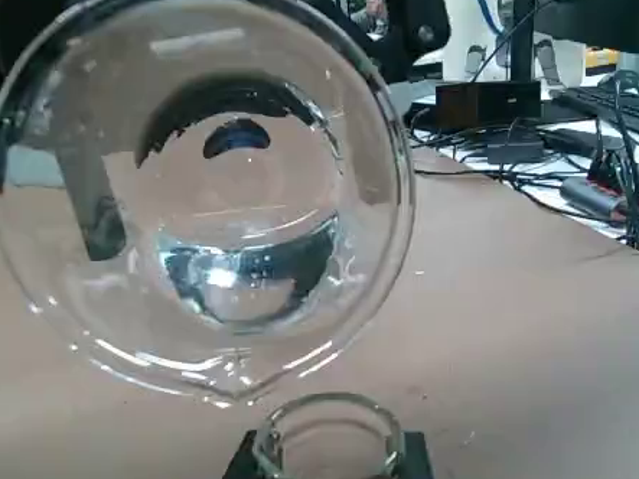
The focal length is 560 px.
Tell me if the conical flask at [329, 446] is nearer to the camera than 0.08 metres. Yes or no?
no

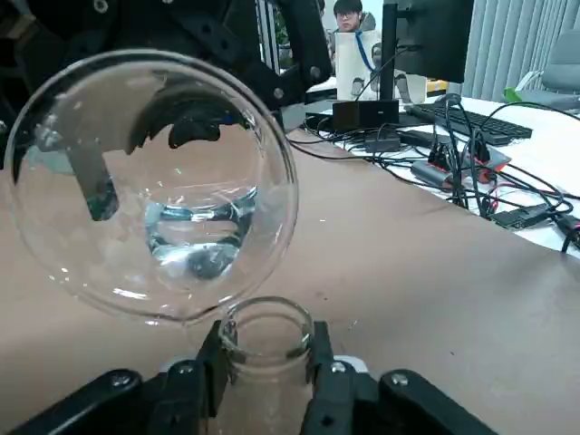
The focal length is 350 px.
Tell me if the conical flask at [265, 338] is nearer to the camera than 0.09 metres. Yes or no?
no

